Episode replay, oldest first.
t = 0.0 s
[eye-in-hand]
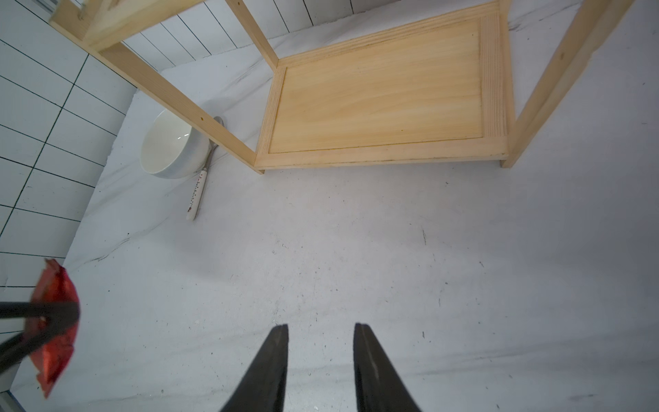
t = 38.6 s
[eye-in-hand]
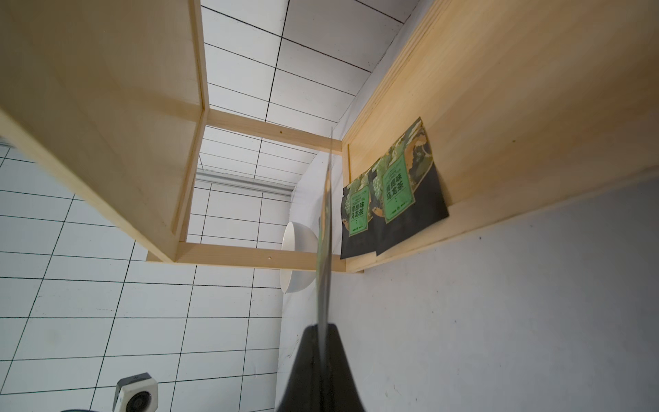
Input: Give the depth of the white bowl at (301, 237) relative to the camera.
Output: approx. 39.0 centimeters
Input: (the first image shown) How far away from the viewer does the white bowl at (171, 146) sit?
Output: approx. 40.9 centimeters
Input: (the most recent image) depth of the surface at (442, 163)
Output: approx. 16.5 centimeters
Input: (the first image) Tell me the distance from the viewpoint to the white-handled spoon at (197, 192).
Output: approx. 38.7 centimeters
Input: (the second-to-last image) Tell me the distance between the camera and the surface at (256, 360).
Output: approx. 7.4 centimeters
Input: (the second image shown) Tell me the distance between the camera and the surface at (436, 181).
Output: approx. 16.6 centimeters
